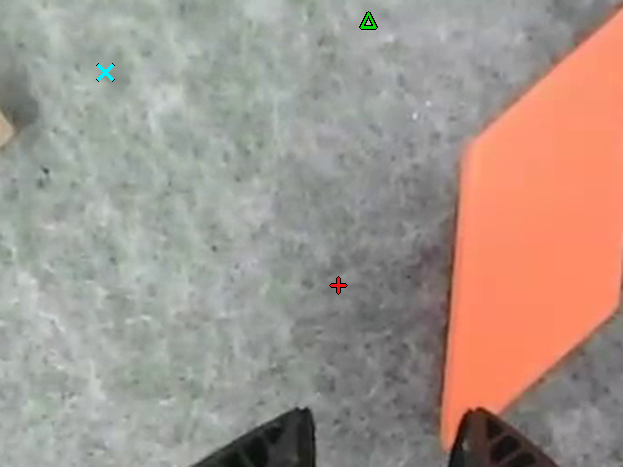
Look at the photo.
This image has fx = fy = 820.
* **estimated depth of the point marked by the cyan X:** 13.4 cm
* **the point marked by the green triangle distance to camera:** 13.2 cm
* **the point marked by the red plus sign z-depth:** 13.4 cm
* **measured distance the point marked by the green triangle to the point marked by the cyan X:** 4.2 cm
